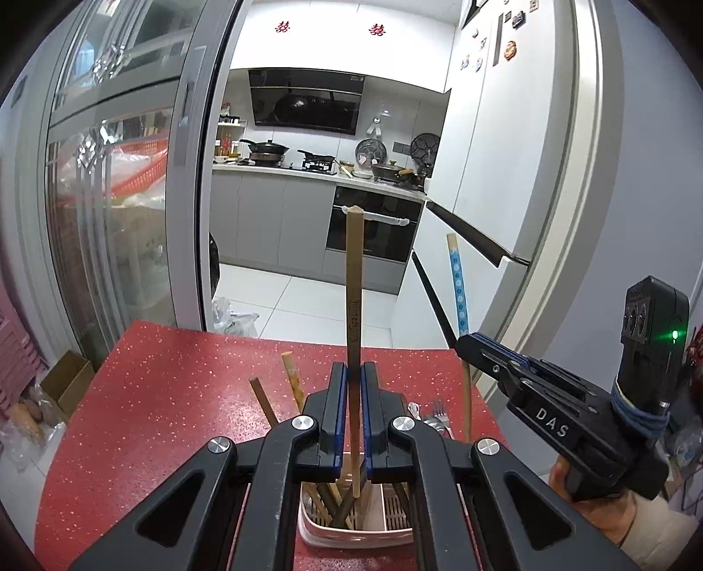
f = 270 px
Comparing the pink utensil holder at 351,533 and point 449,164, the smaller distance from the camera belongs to the pink utensil holder at 351,533.
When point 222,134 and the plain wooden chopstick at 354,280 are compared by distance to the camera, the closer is the plain wooden chopstick at 354,280.
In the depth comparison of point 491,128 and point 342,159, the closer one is point 491,128.
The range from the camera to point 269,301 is 67.9 in.
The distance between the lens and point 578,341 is 16.2 in.
